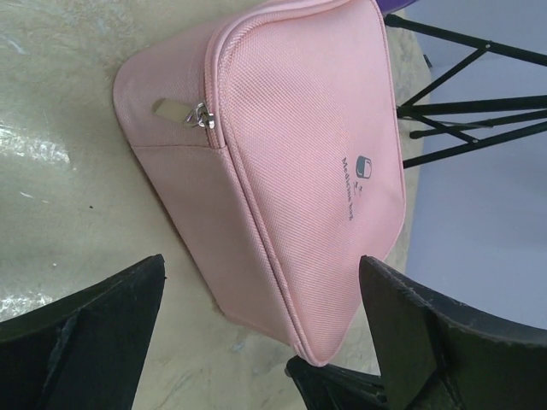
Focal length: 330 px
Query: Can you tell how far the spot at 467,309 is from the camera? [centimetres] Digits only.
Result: 8.7
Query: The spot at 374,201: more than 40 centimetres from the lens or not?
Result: No
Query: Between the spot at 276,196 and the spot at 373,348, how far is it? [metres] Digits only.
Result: 0.569
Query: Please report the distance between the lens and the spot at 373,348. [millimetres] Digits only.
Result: 639
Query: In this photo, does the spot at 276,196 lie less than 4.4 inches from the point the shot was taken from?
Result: No
